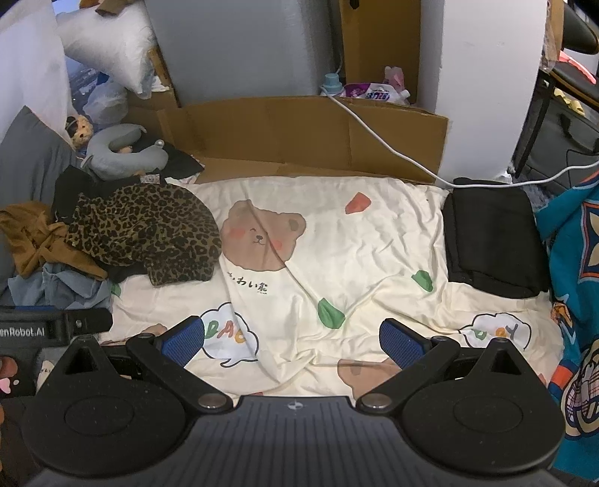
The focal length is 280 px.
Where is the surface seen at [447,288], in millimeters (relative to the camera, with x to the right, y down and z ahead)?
(296, 75, 484)

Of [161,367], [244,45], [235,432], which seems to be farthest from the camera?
[244,45]

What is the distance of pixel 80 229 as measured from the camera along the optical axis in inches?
20.37

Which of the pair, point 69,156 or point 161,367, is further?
point 69,156

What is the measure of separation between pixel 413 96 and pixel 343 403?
3.134ft

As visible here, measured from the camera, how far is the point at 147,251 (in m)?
0.552

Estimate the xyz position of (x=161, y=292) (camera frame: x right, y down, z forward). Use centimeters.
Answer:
(-31.2, 9.8, 58.6)

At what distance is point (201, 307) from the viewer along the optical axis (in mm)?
553

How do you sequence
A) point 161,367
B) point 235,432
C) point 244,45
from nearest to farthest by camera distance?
point 235,432 < point 161,367 < point 244,45

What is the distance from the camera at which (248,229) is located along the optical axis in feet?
2.149

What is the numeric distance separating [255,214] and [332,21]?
71.6cm

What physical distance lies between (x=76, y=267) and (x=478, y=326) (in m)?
0.861

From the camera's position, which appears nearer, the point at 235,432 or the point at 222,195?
the point at 235,432

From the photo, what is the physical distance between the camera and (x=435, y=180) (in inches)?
25.34

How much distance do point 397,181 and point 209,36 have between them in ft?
2.132

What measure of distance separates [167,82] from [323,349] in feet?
2.907

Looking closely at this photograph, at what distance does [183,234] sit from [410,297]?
1.577 feet

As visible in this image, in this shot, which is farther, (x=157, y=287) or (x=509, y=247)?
(x=157, y=287)

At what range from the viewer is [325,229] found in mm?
625

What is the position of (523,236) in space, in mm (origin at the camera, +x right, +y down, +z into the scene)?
(523, -31, 481)

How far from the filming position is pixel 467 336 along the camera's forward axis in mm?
416

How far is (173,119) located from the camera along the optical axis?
31.23 inches

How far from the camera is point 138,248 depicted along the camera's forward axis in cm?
57.9
